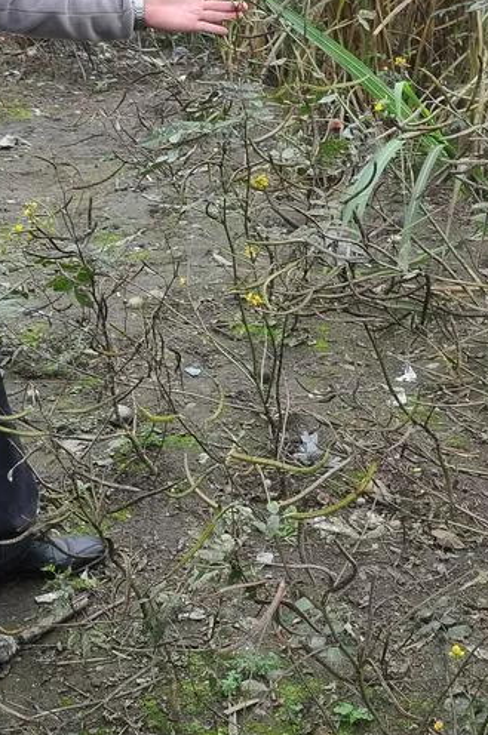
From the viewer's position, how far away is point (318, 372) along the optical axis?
2972mm

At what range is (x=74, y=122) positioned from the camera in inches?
198

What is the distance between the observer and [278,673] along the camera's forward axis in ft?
6.88

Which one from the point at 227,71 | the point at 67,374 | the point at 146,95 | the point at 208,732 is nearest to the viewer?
the point at 208,732

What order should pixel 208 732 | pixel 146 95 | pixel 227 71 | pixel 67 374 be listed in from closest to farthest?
pixel 208 732 → pixel 67 374 → pixel 227 71 → pixel 146 95

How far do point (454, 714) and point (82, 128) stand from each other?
3.59 m

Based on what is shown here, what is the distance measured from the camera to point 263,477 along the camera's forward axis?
224 centimetres

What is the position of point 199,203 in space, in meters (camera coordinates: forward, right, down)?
(3.79, -0.14, -0.52)

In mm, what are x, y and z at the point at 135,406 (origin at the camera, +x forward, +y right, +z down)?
(2399, -217, 78)

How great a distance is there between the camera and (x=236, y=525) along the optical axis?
2.24 meters

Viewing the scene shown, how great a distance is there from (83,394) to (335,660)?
3.70 ft

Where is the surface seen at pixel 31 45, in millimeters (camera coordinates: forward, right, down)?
(5842, -1051, -1599)

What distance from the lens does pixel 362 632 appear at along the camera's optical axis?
2112 mm

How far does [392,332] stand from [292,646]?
3.85ft

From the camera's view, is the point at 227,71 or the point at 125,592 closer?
the point at 125,592

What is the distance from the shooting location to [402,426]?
2357 mm

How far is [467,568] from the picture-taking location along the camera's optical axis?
2.33 meters

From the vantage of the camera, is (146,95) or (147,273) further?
(146,95)

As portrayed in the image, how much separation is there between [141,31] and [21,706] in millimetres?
4104

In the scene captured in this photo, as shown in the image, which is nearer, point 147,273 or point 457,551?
point 457,551

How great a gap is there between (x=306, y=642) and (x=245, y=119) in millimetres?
1236

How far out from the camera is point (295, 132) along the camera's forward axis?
10.7 ft

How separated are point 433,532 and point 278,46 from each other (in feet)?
6.05
